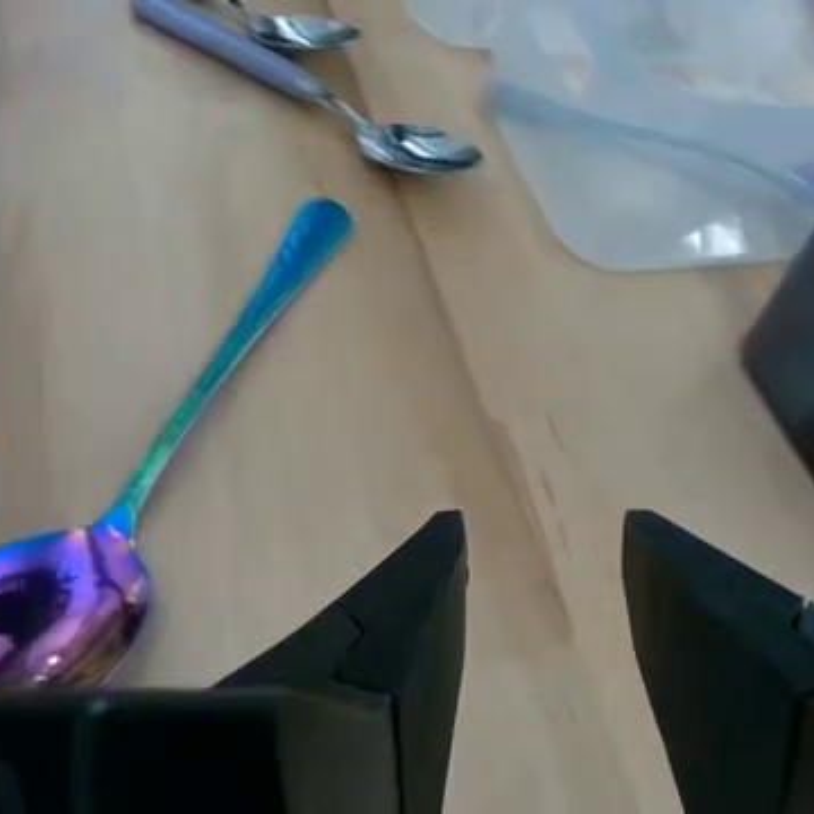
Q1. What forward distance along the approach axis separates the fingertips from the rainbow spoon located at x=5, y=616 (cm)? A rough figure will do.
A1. approx. 3 centimeters

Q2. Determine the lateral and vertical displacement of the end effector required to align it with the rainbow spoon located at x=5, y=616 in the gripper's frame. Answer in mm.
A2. left 114 millimeters / down 40 millimeters

